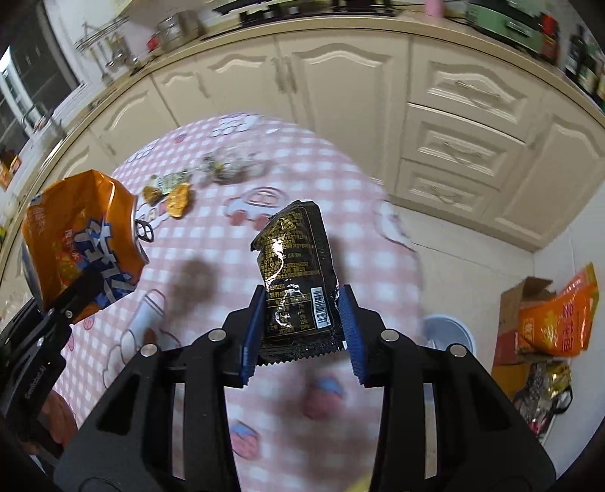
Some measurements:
> I'm wondering how far pixel (494, 231) is from pixel (165, 146).
(a) 246 cm
(b) 116 cm
(b) 116 cm
> I'm wondering how far pixel (353, 213) is from pixel (121, 343).
(a) 66 cm
(b) 25 cm
(c) 16 cm
(d) 41 cm
(b) 25 cm
> I'm wondering how far pixel (121, 282) is from pixel (231, 376).
(a) 22 cm
(b) 10 cm
(b) 10 cm
> Find the depth of pixel (184, 215).
(a) 75 cm
(b) 22 cm
(c) 50 cm
(d) 33 cm
(b) 22 cm
> Need depth of pixel (494, 231) from the camera.
(a) 245 cm
(b) 137 cm
(c) 77 cm
(d) 43 cm
(c) 77 cm
> Would you say pixel (121, 343) is behind pixel (165, 146), depth-wise, from the camera's view?
(a) No
(b) Yes
(a) No
> Pixel (121, 282) vs pixel (353, 213), which is nearer the lens?
(a) pixel (353, 213)
(b) pixel (121, 282)
(b) pixel (121, 282)
